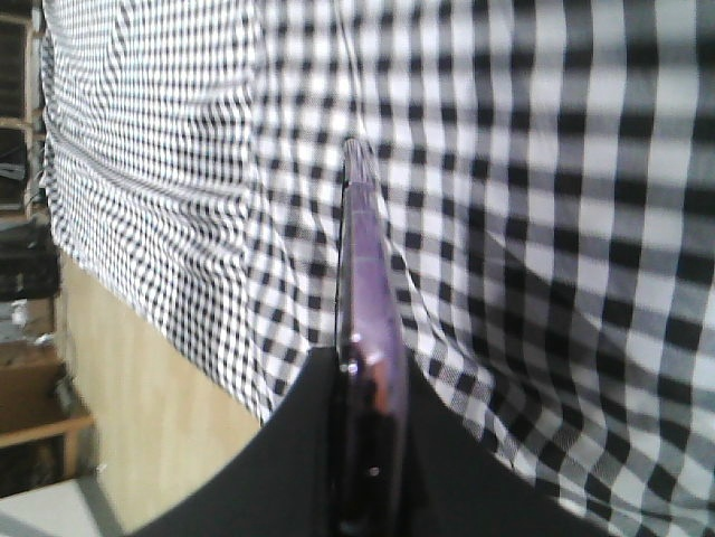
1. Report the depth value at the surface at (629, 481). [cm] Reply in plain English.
The estimated depth of the surface at (629, 481) from the camera is 22 centimetres.
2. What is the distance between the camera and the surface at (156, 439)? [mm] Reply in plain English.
In this image, the depth of the surface at (156, 439) is roughly 2268 millimetres.
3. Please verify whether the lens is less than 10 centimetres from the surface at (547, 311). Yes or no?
no
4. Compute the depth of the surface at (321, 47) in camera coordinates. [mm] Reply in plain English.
The estimated depth of the surface at (321, 47) from the camera is 320 millimetres.
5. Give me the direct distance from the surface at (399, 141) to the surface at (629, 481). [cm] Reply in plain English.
The distance of the surface at (399, 141) from the surface at (629, 481) is about 17 centimetres.
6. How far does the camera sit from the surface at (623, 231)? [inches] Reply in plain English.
The surface at (623, 231) appears at a camera distance of 7 inches.
